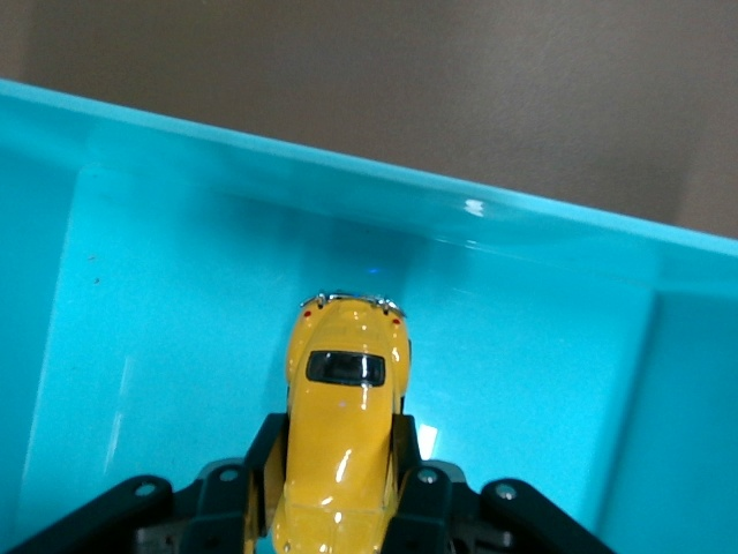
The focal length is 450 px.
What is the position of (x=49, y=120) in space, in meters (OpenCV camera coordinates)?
(-0.110, -0.054, 0.150)

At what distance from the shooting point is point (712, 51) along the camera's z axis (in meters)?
0.210

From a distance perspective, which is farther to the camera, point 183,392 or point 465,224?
point 183,392

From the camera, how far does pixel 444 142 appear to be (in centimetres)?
21.6

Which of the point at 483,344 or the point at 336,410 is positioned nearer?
the point at 336,410

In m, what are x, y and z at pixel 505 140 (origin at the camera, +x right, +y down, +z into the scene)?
(0.065, -0.067, 0.215)

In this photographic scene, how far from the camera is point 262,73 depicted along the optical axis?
0.216 metres

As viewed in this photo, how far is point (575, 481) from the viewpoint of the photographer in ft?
0.740

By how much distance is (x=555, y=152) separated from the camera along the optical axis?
21.5 centimetres

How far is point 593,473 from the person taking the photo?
0.225m

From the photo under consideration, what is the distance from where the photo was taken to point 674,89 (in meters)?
0.212

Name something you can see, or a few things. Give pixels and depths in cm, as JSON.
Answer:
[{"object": "yellow beetle car", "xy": [344, 433], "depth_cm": 14.6}]

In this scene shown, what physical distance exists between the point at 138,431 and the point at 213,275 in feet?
0.298

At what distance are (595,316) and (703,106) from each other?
11.3 cm

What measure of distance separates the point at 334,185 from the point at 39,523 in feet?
0.789

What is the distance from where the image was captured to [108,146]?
17.0 cm

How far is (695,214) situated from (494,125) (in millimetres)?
108

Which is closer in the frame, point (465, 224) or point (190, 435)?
point (465, 224)
